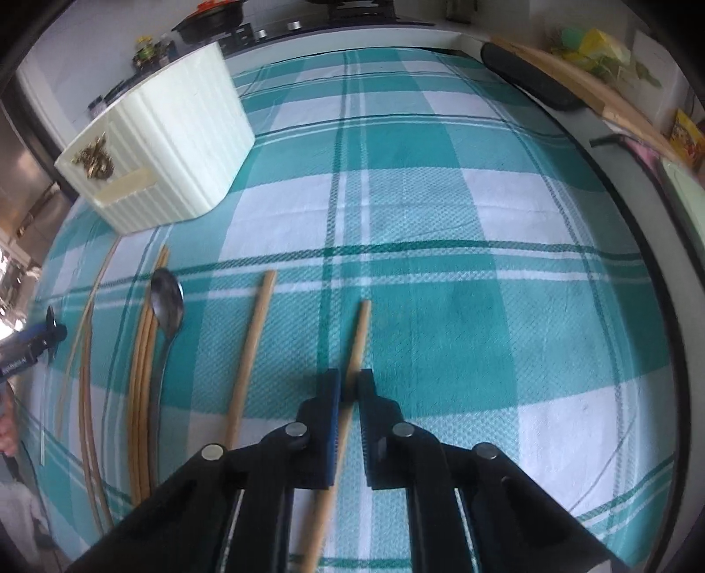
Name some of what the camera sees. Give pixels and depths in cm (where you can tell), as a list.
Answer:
- teal-and-white checked tablecloth (441, 211): 16.3 cm
- gold ornament (95, 158)
- cream ribbed box (176, 144): 13.5 cm

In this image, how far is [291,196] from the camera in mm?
188

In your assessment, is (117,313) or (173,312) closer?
(173,312)

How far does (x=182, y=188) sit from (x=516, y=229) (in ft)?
0.793

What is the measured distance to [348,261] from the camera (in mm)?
157

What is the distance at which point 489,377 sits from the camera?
118 millimetres

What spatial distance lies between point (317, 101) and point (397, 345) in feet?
1.007

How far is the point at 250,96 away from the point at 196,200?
0.284 metres

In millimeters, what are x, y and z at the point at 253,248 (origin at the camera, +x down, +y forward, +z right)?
(-37, 172, -63)

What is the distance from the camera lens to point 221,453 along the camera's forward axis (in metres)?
0.061

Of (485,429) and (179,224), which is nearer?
(485,429)

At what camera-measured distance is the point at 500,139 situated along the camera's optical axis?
19.5cm

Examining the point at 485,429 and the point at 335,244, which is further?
the point at 335,244

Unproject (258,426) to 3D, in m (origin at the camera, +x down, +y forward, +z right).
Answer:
(0.062, 0.123, -0.045)

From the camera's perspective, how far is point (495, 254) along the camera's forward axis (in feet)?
0.476

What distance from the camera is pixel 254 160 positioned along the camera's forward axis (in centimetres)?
21.9

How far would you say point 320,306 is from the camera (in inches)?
5.79

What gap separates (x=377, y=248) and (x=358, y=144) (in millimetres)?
117
